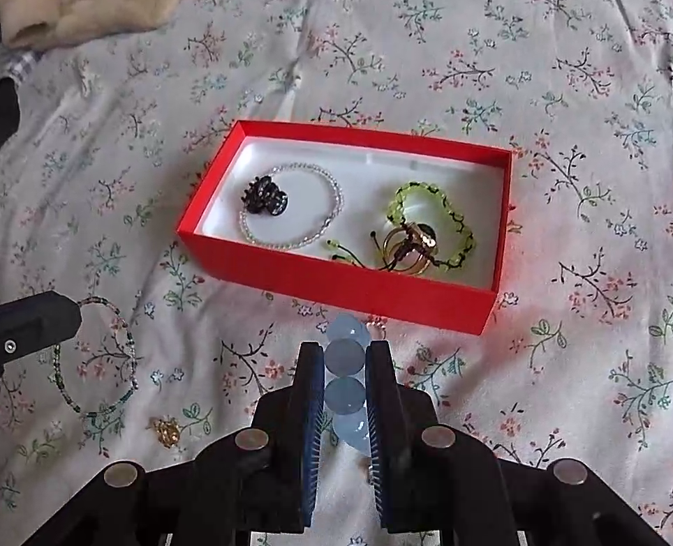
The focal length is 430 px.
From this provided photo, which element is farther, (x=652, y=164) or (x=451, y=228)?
(x=652, y=164)

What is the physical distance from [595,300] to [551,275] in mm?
33

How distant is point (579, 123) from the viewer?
0.919ft

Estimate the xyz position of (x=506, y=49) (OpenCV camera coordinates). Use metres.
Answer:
(0.151, -0.198, 0.322)

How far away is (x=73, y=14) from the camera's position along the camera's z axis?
0.50 metres

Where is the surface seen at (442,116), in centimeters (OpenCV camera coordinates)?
(8.2, -12.0, 30.8)

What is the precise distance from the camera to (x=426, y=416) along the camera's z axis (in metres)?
0.09

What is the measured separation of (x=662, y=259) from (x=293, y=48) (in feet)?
1.21

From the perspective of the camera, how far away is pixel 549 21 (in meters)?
0.31

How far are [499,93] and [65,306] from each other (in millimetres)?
334

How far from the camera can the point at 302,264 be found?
8.71 inches

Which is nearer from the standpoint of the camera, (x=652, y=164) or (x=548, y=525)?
(x=548, y=525)

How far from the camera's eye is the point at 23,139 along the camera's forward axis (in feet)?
1.54

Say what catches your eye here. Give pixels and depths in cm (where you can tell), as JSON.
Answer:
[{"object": "green beaded bracelet", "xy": [433, 206]}, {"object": "gold earring", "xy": [166, 430], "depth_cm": 23.9}, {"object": "red box", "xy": [339, 282], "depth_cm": 22.8}, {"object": "pale blue bead bracelet", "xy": [346, 373]}, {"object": "thin green bead bracelet", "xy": [98, 369]}]

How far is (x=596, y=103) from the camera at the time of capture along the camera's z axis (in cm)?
28.7

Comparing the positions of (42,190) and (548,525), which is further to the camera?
(42,190)

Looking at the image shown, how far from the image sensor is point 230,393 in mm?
244

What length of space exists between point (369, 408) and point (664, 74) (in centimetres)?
39.3
